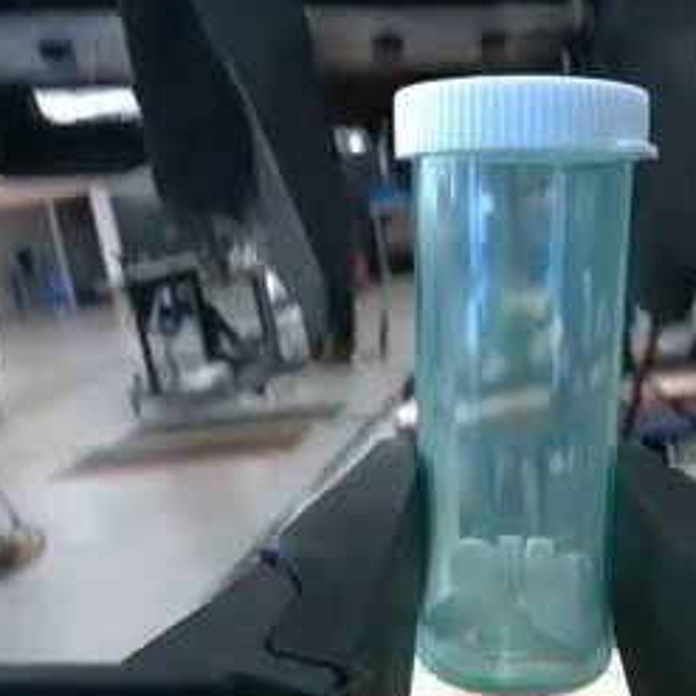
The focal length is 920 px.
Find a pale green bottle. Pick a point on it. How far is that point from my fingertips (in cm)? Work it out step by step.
Where the fingertips would meet: at (527, 488), depth ≈ 11.0 cm
Pale green bottle: at (519, 378), depth ≈ 9.0 cm
Forward = object depth - fingertip depth = 9.0 - 11.0 = -2.0 cm
Right of the fingertips ≈ -0.3 cm
Down from the fingertips ≈ -1.4 cm
Distance = sqrt(forward^2 + right^2 + down^2) = sqrt((-2.0)^2 + (-0.3)^2 + (-1.4)^2) = 2.5 cm
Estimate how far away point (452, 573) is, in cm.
9.3
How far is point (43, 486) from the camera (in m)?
4.410
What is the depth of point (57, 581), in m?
3.320
